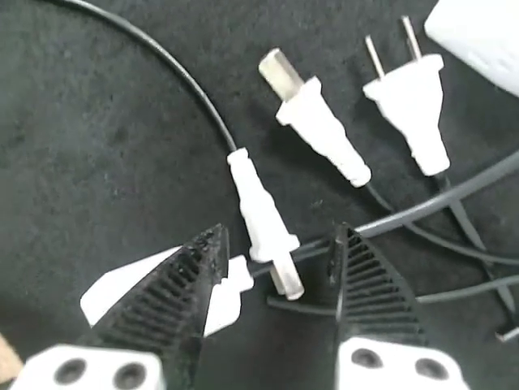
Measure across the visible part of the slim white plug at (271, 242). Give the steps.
Physical span ≈ 5.0 cm
Endpoints: (231, 173), (301, 294)
Span in pixels = √((301 - 231)² + (294 - 173)²) = 140 px
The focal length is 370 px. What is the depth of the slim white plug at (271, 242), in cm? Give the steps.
Distance = focal length × physical span / span in pixels = 370 × 5.0 / 140 = 13.2 cm
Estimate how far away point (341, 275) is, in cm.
10.1
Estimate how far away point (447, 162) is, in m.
0.13
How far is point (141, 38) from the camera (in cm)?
12.7
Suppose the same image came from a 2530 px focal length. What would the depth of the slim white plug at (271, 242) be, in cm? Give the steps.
Distance = focal length × physical span / span in pixels = 2530 × 5.0 / 140 = 90.4 cm
